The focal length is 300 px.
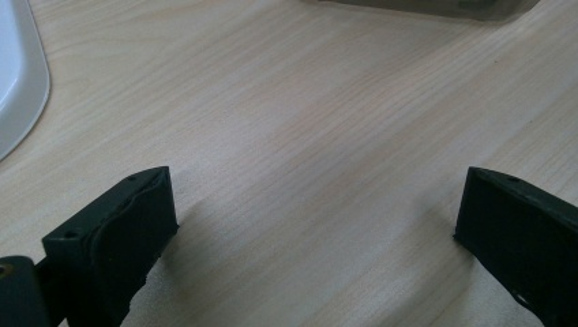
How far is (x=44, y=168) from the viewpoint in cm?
11.3

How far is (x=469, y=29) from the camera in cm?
14.3

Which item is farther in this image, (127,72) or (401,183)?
(127,72)

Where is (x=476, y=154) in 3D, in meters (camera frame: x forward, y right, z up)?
(0.114, 0.072, 0.004)

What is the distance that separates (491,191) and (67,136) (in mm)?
150

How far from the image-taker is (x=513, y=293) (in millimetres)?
72

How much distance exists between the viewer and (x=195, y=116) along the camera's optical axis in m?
0.123

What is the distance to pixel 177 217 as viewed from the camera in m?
0.104

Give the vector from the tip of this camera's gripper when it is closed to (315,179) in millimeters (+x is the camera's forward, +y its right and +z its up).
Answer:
(-3, 0, 2)

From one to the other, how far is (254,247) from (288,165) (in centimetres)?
3.2

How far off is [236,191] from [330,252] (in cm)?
4.0

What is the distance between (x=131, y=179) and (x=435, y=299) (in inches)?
3.82

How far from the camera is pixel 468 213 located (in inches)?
3.26

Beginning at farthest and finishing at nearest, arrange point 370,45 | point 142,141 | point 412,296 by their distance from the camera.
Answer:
point 370,45, point 142,141, point 412,296

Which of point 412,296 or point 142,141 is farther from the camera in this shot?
point 142,141

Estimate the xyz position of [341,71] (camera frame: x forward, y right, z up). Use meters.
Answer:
(0.132, 0.023, 0.041)

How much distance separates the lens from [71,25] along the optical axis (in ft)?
0.483

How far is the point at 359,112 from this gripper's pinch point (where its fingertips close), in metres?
0.036

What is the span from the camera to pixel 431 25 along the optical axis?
144 mm

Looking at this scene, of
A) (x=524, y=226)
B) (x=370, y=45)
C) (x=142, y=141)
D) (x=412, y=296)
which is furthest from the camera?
(x=370, y=45)

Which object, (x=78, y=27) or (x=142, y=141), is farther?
(x=78, y=27)

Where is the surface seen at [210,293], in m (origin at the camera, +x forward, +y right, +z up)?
(0.094, -0.025, -0.041)

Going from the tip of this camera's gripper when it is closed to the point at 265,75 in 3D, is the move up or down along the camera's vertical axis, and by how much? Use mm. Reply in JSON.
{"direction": "up", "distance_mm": 47}

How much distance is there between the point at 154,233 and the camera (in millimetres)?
77

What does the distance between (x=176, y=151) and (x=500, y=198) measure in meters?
0.107

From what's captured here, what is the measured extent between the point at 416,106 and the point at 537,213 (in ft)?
0.223

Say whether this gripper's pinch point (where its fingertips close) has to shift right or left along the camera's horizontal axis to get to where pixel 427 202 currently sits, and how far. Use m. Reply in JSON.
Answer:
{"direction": "right", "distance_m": 0.040}
